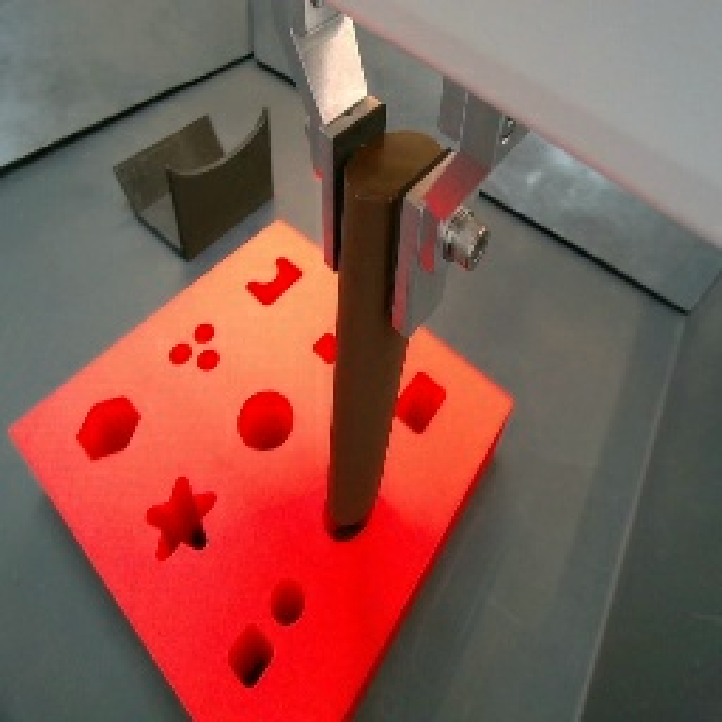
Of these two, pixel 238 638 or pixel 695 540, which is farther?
pixel 695 540

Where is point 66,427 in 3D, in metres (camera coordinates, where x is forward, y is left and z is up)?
(0.270, 0.176, -0.029)

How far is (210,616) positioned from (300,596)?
46mm

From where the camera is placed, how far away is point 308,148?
1.821 ft

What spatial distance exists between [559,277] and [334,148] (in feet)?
1.305

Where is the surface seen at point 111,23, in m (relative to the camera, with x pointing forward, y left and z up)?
(0.553, 0.305, 0.323)

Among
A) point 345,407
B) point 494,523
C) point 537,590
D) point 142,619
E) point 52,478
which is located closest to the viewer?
point 345,407

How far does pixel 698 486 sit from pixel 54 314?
1.646 ft

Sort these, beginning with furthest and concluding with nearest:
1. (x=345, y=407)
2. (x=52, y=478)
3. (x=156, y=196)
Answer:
(x=156, y=196) > (x=52, y=478) > (x=345, y=407)

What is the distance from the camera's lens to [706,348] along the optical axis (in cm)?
36.7

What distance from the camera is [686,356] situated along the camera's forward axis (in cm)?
38.8

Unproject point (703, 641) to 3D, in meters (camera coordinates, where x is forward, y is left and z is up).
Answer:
(0.214, -0.171, -0.102)

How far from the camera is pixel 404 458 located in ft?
0.903

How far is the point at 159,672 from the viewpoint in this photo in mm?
249

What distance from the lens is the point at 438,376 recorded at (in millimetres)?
311

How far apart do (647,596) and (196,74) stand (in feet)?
2.225

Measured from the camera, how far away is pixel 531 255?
0.472 m

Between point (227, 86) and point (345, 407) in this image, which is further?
point (227, 86)

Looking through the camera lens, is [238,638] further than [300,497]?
No

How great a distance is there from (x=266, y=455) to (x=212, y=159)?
343mm

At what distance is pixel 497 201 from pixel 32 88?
0.544m

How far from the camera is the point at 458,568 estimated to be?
293mm

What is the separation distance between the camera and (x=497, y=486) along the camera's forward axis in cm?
32.6
